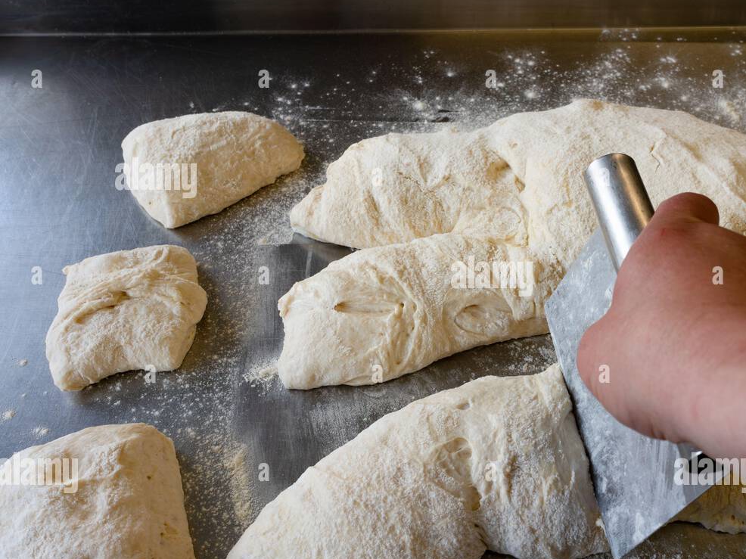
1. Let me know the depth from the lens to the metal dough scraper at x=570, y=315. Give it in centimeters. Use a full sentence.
Relative to the camera, the metal dough scraper at x=570, y=315 sits at a depth of 39.8 cm.
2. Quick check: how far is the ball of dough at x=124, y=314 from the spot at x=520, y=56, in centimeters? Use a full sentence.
The straight-line distance between the ball of dough at x=124, y=314 and the spot at x=520, y=56 is 29.3 cm.
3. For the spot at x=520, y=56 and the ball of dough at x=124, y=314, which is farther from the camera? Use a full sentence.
Between the spot at x=520, y=56 and the ball of dough at x=124, y=314, the object deeper in the scene is the spot at x=520, y=56.
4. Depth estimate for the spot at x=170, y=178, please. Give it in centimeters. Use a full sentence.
Relative to the camera, the spot at x=170, y=178 sits at a depth of 52.7 cm.
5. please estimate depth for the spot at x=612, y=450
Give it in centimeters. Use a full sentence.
The spot at x=612, y=450 lies at roughly 39.1 cm from the camera.
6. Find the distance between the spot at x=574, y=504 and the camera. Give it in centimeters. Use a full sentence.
The photo places the spot at x=574, y=504 at a depth of 39.7 cm.
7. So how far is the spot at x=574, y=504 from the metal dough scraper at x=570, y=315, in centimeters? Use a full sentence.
A string stretched from the spot at x=574, y=504 to the metal dough scraper at x=570, y=315 would measure 7.3 cm.
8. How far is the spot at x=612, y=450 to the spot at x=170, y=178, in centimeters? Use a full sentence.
The direct distance between the spot at x=612, y=450 and the spot at x=170, y=178 works out to 27.7 cm.
